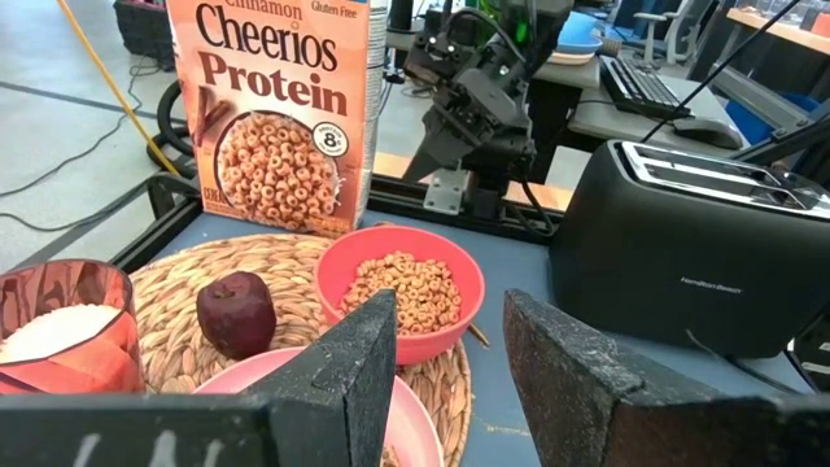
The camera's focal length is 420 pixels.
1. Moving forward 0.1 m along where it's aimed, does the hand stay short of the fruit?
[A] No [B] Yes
B
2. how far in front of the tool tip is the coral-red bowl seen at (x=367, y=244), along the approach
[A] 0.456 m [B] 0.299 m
B
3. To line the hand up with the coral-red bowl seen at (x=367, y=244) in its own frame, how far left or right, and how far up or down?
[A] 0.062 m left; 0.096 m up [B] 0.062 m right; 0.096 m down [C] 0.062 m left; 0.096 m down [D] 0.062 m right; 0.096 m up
C
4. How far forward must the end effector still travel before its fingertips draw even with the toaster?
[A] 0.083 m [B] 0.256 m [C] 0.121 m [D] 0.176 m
B
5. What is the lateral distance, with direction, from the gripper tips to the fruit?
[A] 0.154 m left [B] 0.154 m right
A
